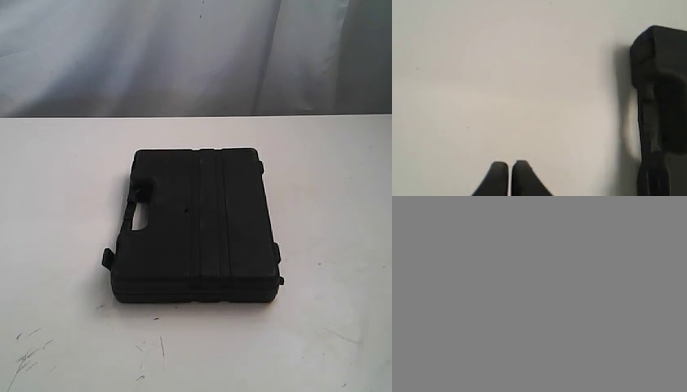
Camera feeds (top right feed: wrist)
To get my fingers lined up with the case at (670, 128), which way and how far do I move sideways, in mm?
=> 203 mm to the right.
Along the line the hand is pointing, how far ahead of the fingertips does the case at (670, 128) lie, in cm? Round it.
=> About 26 cm.
